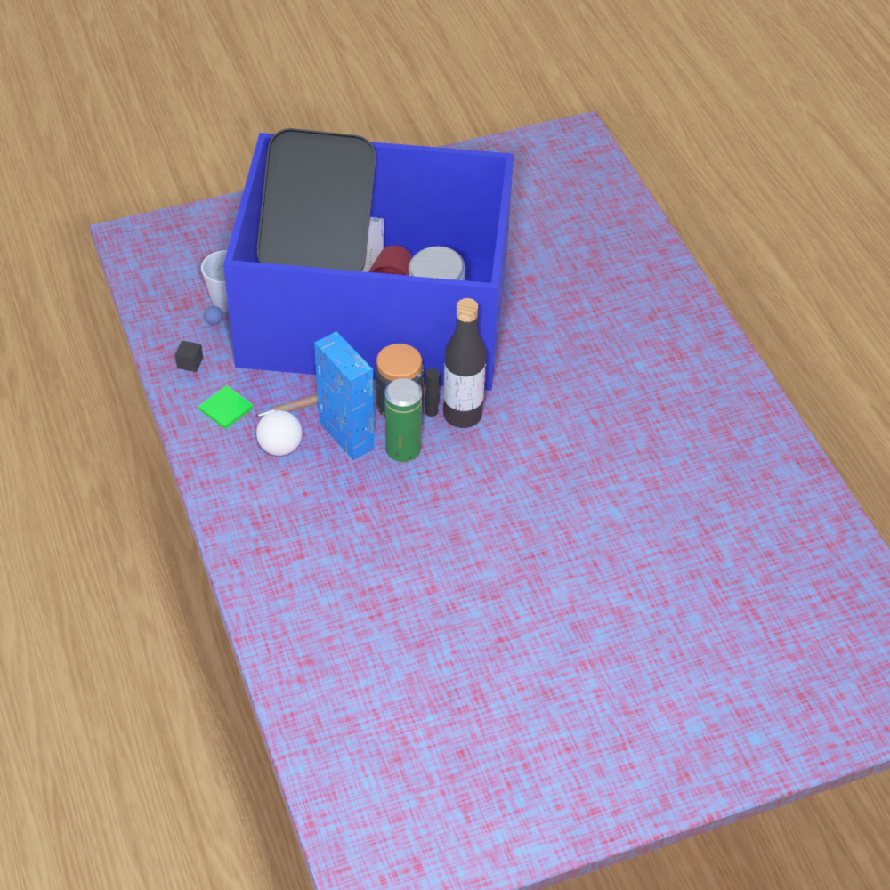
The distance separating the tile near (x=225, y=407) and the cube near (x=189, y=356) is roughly 0.1 m.
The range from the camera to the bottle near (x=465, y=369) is 2.4 m.
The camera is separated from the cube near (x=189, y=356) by 2.5 m.
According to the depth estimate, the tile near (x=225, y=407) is 2.5 m from the camera.
